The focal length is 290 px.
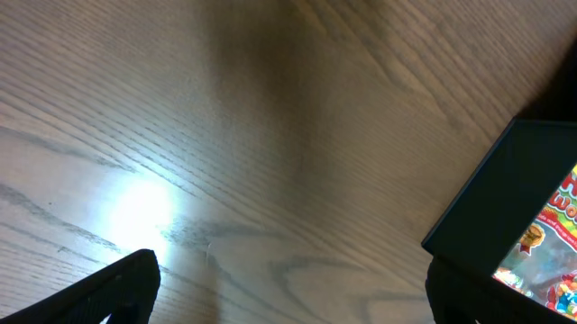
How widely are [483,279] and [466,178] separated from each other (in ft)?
0.980

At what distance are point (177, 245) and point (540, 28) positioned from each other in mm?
433

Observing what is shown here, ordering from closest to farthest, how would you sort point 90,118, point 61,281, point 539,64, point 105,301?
point 105,301 → point 90,118 → point 61,281 → point 539,64

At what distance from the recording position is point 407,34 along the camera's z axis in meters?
0.274

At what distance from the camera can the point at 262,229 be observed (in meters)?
0.280

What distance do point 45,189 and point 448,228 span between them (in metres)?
0.382

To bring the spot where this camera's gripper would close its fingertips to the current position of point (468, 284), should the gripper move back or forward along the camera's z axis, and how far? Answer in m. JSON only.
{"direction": "back", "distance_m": 0.022}

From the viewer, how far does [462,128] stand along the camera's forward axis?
0.313 meters

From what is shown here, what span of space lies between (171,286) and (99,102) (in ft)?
0.565

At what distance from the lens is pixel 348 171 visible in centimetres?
28.9

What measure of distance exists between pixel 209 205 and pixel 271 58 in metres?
0.140

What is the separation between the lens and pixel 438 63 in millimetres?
289

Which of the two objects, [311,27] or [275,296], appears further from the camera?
[275,296]

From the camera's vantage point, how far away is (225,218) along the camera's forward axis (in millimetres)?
268

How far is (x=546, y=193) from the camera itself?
0.269 meters

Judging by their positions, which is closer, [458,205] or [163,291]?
[163,291]

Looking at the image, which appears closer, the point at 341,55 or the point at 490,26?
the point at 341,55

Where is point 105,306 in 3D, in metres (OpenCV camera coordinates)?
(-0.045, 0.035, 0.070)

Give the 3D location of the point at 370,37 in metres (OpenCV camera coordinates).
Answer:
(0.072, -0.115, 0.265)

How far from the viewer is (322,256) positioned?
0.996 ft

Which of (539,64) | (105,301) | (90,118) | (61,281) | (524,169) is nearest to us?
(105,301)

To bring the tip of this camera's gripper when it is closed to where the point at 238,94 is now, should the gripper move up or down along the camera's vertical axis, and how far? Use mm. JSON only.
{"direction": "up", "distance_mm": 92}

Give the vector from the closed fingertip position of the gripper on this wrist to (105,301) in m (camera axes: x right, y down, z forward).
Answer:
(-0.044, 0.000, -0.025)

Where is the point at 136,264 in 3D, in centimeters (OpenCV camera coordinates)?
(-4.4, 2.9, 8.3)

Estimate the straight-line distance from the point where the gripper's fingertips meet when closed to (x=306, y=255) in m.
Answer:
0.213

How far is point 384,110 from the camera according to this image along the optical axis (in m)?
0.285

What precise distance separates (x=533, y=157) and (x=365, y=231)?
18.6cm
